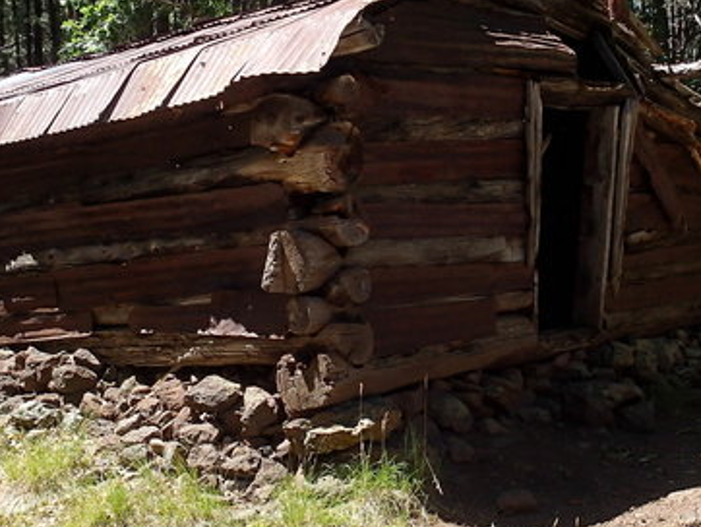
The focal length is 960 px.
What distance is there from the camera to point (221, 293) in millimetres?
5933

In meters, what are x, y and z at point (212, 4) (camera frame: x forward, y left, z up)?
(17.31, 2.48, 4.64)

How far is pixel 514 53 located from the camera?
263 inches

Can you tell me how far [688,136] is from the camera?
27.8 ft

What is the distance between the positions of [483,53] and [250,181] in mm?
1919

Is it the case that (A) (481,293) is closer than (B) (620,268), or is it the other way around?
(A) (481,293)

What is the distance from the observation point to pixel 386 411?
18.3ft

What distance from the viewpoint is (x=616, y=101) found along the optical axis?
7579 millimetres

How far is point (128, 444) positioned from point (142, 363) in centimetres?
65

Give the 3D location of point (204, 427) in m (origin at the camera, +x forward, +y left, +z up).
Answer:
(5.81, 0.89, -1.00)

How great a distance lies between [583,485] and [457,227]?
184 centimetres

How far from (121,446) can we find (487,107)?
332cm

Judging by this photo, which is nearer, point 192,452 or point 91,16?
point 192,452

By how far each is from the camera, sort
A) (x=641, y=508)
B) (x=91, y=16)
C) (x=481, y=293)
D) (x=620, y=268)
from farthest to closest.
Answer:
(x=91, y=16)
(x=620, y=268)
(x=481, y=293)
(x=641, y=508)

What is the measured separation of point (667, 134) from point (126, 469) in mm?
5390

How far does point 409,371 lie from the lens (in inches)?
235

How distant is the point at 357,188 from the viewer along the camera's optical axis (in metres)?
5.72

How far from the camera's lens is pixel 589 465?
6.12 metres

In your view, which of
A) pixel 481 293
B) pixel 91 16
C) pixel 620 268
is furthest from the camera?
pixel 91 16

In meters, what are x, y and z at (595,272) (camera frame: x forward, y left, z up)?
(7.62, -1.96, -0.07)

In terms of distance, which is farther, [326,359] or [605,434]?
[605,434]

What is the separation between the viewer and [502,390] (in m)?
6.55

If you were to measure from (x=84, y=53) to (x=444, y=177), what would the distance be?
37.1ft
